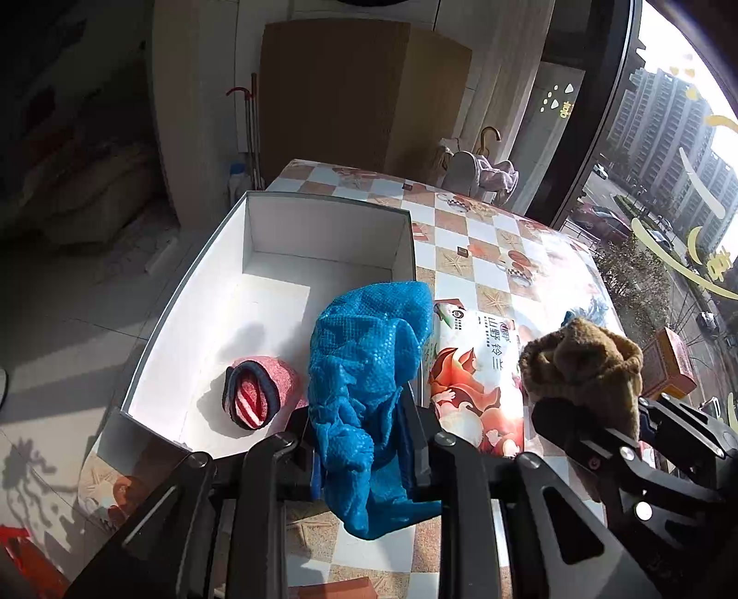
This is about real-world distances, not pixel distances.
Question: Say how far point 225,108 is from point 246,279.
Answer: It comes to 113.0 cm.

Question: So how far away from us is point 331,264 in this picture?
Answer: About 38.1 cm from the camera.

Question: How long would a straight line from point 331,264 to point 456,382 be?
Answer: 23.3 cm or so.

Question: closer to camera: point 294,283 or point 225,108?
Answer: That would be point 294,283.

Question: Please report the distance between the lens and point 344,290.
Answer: 35.7 cm, roughly.

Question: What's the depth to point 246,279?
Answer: 34.6 cm from the camera.

